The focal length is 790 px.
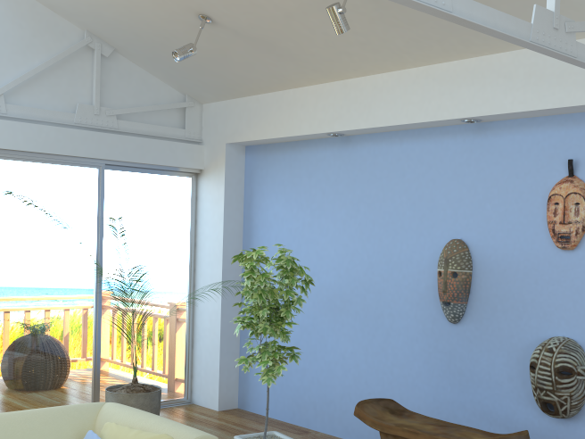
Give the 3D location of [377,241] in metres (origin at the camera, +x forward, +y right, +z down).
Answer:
(5.49, 0.59, 0.15)

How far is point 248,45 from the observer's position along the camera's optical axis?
5.51m

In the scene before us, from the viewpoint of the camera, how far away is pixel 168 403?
21.9 ft

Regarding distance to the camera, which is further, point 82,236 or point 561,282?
point 82,236

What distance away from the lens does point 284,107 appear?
236 inches

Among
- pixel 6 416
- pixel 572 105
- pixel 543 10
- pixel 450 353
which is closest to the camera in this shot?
pixel 543 10

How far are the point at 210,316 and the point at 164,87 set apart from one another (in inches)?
75.4

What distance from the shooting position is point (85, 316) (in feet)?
20.2

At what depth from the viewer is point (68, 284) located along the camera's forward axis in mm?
6085

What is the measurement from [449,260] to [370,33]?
1463 millimetres

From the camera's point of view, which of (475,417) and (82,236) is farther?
(82,236)

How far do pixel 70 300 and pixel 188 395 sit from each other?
138cm

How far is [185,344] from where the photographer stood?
6809 mm

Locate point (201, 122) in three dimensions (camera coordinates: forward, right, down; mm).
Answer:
(6828, -759, -813)

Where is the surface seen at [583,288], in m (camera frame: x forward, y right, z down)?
(4.27, 1.61, 0.38)

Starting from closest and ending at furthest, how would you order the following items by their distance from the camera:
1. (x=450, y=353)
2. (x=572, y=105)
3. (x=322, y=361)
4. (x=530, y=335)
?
(x=572, y=105) < (x=530, y=335) < (x=450, y=353) < (x=322, y=361)

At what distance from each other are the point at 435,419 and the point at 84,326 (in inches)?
118

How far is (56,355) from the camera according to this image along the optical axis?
602cm

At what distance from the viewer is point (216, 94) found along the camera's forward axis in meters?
6.52

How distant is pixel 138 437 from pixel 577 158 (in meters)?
2.78

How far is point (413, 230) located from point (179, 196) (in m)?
2.34

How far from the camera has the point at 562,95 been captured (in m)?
4.21

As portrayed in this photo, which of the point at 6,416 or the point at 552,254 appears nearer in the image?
the point at 6,416
